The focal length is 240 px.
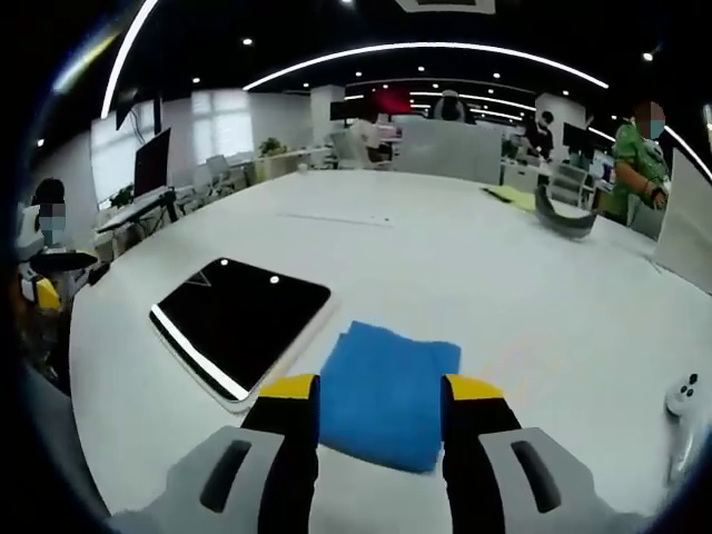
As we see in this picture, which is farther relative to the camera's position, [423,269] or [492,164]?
[492,164]

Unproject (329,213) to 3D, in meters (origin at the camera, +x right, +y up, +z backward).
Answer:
(-0.090, 0.137, -0.517)

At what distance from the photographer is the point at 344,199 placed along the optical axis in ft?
1.988

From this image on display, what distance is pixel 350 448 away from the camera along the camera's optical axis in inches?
4.84

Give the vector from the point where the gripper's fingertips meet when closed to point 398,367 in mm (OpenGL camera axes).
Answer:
(13, -21, -49)

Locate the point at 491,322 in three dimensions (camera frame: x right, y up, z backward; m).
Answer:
(0.131, -0.053, -0.223)

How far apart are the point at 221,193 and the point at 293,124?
2716 mm

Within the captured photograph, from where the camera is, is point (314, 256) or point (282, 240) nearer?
point (314, 256)

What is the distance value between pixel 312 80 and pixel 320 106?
0.753 m

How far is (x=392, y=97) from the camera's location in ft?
7.179

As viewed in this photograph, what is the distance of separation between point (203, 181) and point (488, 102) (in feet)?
21.451

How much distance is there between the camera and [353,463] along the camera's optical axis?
117mm

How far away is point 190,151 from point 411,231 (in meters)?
4.673

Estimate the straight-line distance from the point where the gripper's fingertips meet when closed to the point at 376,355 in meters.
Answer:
0.062

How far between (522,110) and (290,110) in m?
5.662

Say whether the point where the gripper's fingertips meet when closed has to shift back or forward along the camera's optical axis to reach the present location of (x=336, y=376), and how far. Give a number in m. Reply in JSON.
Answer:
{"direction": "forward", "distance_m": 0.044}

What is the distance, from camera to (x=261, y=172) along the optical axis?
3156 mm

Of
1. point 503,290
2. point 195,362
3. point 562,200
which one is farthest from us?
point 562,200

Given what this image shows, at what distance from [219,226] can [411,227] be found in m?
0.468

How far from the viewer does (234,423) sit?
0.437ft

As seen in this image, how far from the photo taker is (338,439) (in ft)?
0.421

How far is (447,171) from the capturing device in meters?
0.898

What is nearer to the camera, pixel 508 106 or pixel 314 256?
pixel 314 256

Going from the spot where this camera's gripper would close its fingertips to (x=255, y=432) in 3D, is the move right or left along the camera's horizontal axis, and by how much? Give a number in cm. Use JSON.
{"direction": "left", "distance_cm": 4.7}

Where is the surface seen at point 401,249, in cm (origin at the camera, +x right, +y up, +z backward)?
(5.0, 3.6, -35.9)

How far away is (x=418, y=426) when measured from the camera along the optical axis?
0.133m

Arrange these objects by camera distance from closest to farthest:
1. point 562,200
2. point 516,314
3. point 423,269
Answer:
point 516,314 < point 423,269 < point 562,200
